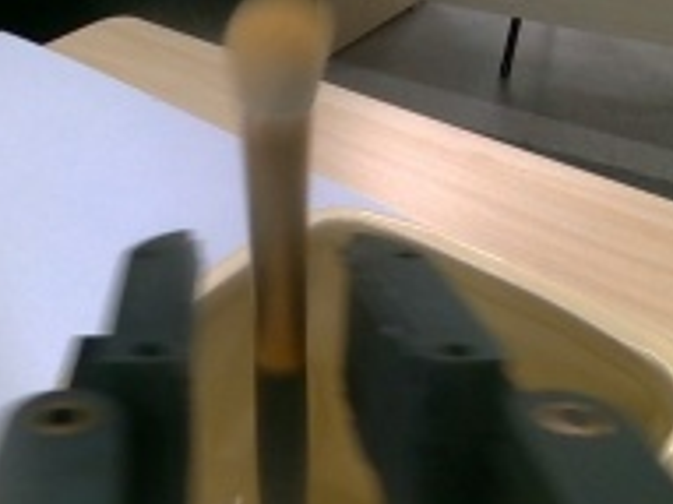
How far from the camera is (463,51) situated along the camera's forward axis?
1945 millimetres

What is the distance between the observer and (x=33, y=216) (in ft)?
1.14

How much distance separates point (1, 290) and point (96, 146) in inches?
4.51

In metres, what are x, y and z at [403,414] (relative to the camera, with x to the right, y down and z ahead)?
(0.006, 0.017, 0.081)

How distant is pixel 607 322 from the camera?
0.13m

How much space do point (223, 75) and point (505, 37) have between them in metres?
1.61

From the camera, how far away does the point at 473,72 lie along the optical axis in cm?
185.9

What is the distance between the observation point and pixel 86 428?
0.07 m

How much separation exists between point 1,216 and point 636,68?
1.72 m

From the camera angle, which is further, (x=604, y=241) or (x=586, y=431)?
(x=604, y=241)

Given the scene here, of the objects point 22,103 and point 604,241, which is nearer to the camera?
point 604,241

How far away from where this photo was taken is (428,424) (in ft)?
0.26

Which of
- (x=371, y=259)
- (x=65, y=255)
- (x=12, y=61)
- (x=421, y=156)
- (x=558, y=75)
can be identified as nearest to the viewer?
(x=371, y=259)

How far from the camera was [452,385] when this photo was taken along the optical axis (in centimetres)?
7.7

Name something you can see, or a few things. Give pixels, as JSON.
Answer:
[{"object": "cream cup", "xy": [519, 340]}, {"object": "brown-handled brush", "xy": [276, 220]}]

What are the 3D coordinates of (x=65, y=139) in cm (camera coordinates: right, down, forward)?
(-14.9, -6.2, 40.2)

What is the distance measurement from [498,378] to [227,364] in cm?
8.0

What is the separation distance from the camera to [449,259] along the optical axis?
0.458ft
